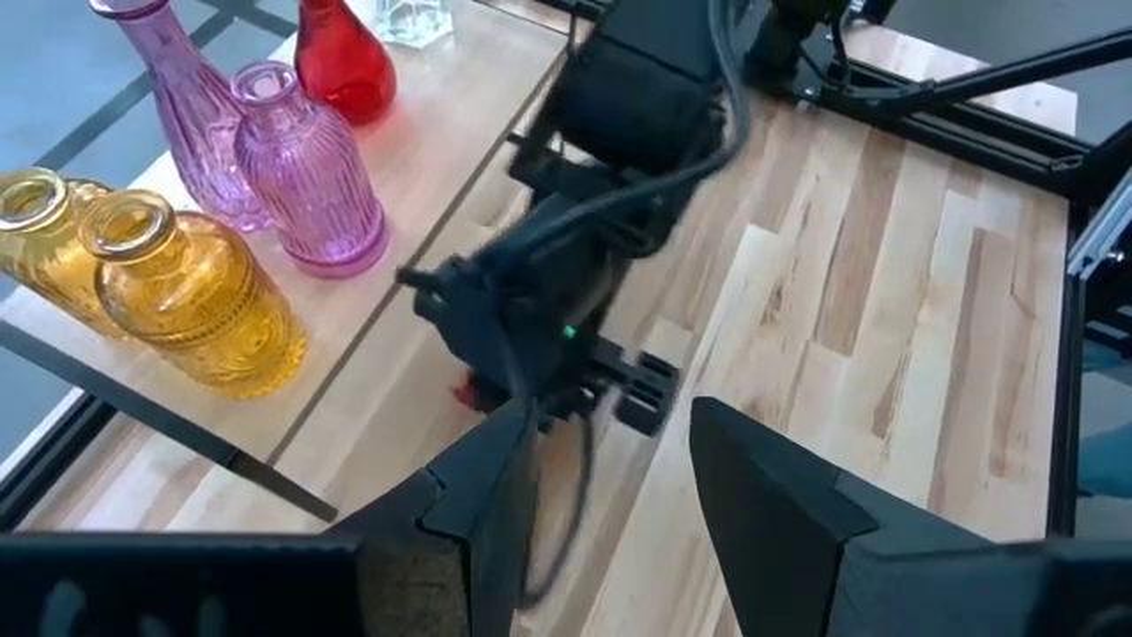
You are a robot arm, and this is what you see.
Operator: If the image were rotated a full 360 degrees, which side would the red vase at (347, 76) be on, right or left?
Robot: left
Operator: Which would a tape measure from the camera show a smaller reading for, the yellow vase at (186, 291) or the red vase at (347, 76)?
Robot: the yellow vase
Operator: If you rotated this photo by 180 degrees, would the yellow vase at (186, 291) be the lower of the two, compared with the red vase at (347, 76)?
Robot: no
